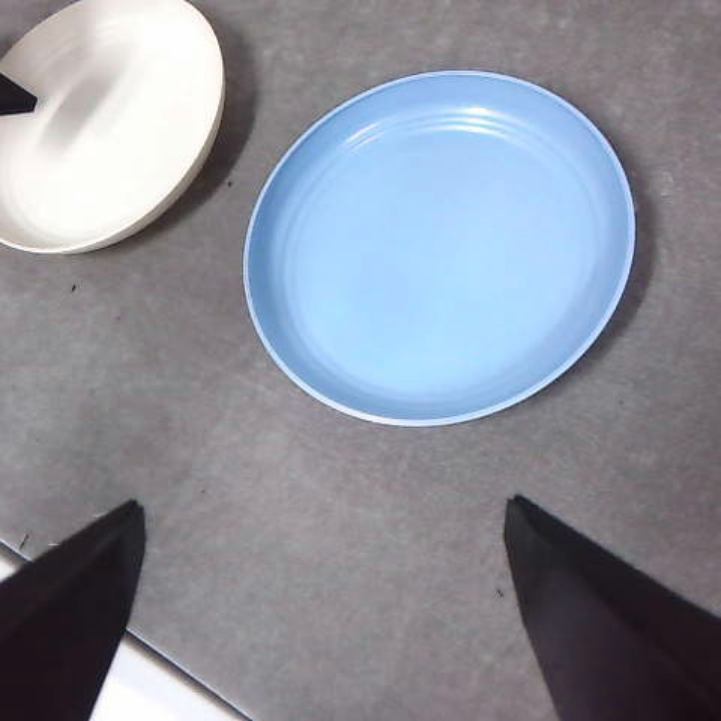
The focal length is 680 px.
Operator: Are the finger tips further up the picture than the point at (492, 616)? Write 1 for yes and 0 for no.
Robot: 1
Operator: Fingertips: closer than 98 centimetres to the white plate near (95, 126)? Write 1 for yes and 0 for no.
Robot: 1
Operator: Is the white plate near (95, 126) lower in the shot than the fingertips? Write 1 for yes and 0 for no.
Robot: 0
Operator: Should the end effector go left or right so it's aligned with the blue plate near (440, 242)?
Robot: right
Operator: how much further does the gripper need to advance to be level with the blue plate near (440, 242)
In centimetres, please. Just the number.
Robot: 26.6
